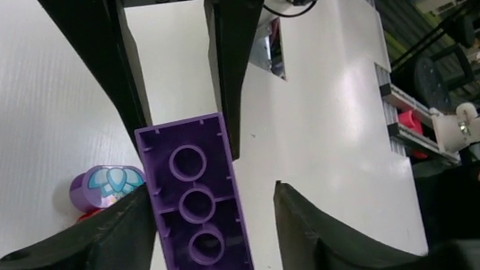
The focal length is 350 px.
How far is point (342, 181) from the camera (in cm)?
63.2
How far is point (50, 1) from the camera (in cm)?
10.2
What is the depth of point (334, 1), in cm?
83.8
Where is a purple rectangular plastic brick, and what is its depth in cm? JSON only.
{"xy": [186, 154], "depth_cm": 13.3}
